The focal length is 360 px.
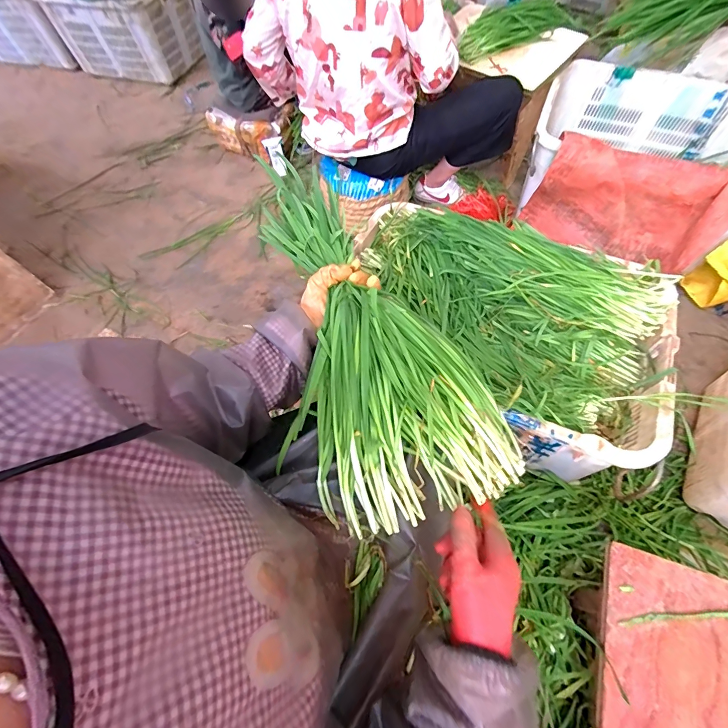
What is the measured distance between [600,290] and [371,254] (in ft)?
1.500

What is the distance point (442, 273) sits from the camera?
0.740 m

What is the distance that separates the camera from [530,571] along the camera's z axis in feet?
1.981

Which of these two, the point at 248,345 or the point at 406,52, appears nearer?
the point at 248,345

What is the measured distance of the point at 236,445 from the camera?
1.329 feet

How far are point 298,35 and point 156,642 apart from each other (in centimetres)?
111.4

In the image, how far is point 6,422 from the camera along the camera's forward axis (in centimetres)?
18.3

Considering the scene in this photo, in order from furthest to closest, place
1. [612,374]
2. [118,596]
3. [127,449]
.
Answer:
[612,374], [127,449], [118,596]

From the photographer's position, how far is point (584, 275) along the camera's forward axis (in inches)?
26.96

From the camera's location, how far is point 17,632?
148 mm

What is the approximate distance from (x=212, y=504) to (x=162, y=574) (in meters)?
0.060

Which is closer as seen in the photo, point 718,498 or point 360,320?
point 360,320

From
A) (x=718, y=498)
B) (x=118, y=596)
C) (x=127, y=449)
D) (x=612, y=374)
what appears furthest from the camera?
(x=718, y=498)

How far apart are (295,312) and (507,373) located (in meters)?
0.407

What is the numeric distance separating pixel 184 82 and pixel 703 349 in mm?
2413

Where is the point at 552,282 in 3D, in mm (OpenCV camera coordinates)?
(371, -161, 707)

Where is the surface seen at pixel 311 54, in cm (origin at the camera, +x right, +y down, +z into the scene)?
(-12.2, -72.6, 84.2)

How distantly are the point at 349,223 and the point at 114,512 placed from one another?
1.196 meters

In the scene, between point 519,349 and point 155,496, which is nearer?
point 155,496

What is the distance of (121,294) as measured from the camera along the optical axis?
1265 millimetres

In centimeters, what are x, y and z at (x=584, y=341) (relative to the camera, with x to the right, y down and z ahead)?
(43.7, -4.4, 71.0)

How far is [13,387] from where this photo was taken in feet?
0.633

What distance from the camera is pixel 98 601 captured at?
178 mm
